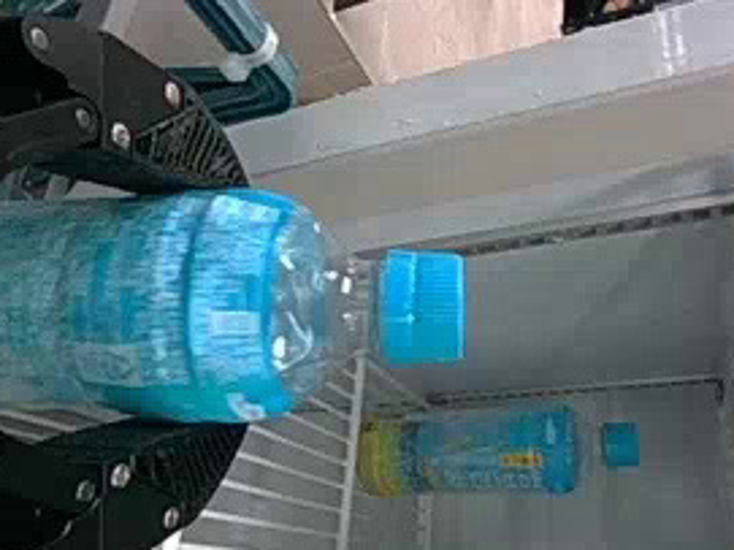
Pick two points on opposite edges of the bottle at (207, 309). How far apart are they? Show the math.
Physical size: about 5.9 cm
Opposite edges: (207, 193), (207, 421)
Size in pixels = 421 - 193 = 228 px
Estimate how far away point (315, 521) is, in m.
0.396
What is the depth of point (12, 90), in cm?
11.2
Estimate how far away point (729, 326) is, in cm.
42.5
